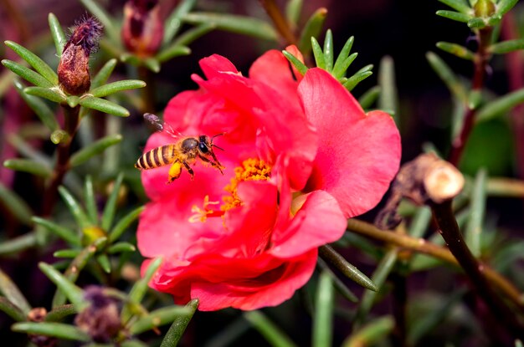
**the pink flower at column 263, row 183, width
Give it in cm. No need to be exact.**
4 cm.

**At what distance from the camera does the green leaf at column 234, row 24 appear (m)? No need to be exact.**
0.19 m.

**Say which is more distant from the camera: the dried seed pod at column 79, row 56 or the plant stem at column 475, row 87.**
The plant stem.

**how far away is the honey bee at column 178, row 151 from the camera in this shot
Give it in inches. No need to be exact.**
6 in.

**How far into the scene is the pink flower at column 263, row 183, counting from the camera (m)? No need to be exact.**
0.13 m.

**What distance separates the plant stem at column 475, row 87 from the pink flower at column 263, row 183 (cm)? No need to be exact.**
6 cm.

